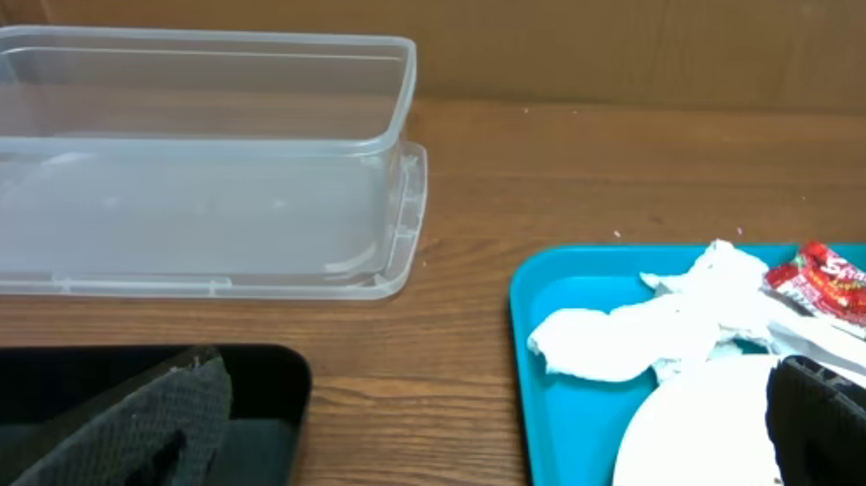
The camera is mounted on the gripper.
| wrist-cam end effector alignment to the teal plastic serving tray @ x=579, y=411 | 39 millimetres to the right; 156 millimetres down. |
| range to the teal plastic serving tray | 281 millimetres. |
